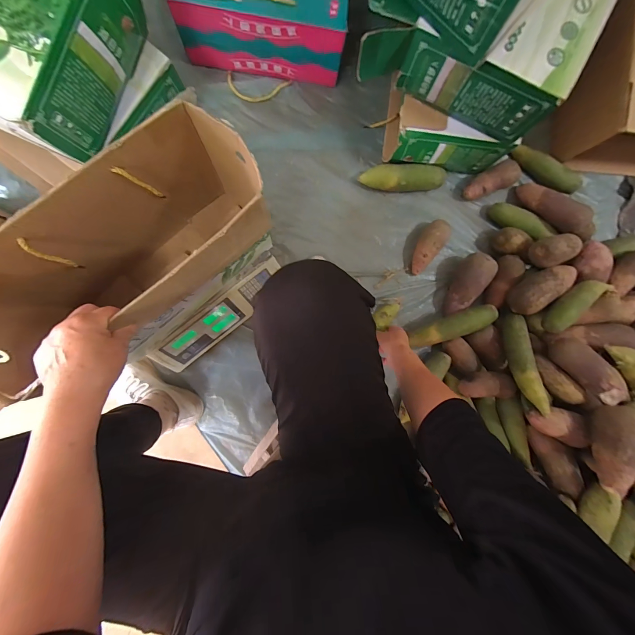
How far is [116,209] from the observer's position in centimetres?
40.0

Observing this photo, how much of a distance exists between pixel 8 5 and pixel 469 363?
3.198 ft

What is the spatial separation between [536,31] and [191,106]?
1.837 feet

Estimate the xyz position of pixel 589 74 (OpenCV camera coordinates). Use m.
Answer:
(0.667, -0.596, 0.698)

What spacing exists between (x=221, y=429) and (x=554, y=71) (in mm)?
939

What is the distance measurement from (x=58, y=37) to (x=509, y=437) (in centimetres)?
105.7

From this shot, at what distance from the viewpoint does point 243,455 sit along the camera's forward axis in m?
0.702

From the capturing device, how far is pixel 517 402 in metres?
0.671

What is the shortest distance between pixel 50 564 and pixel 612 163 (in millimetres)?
1374

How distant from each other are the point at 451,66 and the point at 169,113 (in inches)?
18.50

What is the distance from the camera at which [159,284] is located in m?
0.319

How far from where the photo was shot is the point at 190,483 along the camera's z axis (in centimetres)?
43.3

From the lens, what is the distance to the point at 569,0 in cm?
45.4

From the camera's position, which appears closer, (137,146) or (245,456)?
(137,146)

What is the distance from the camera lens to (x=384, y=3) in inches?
18.24

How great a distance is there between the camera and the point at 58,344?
28.1cm

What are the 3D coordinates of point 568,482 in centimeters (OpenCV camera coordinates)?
(54.6, 36.0, 61.9)

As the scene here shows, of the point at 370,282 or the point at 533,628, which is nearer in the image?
the point at 533,628

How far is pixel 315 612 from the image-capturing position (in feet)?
0.626

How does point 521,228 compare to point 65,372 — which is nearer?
point 65,372

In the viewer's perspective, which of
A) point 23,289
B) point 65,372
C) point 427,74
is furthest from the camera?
point 427,74

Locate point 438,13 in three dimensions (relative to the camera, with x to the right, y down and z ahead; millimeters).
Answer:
(183, -460, 430)

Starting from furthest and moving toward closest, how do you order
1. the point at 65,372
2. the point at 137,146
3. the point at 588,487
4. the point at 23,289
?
the point at 588,487, the point at 23,289, the point at 137,146, the point at 65,372
